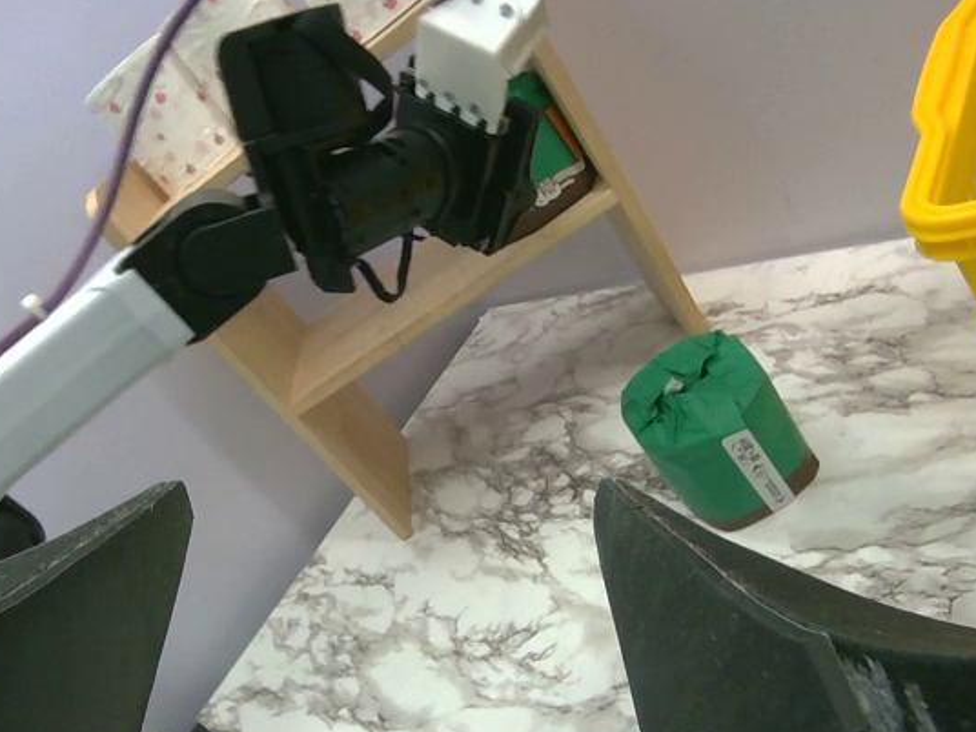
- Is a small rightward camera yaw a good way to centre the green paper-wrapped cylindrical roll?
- Yes.
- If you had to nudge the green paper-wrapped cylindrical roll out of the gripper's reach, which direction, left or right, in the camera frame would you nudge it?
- Right.
